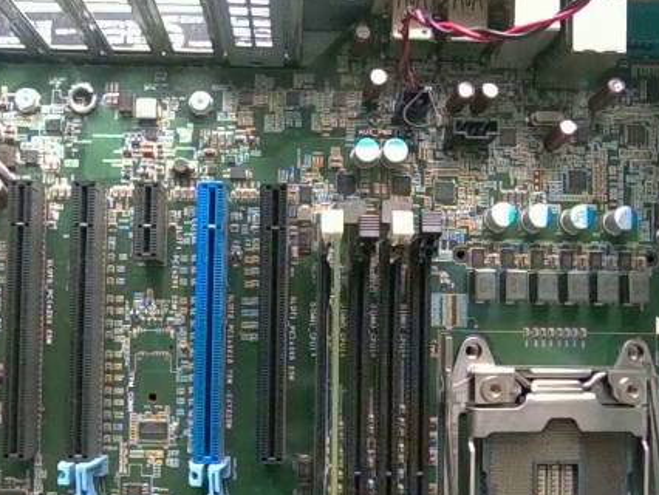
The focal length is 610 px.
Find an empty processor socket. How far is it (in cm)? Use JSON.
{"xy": [560, 486], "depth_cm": 20.2}
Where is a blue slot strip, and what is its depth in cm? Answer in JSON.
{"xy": [209, 317], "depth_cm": 19.7}
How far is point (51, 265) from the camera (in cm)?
20.3
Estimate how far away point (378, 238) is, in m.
0.19
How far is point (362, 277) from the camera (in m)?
0.20
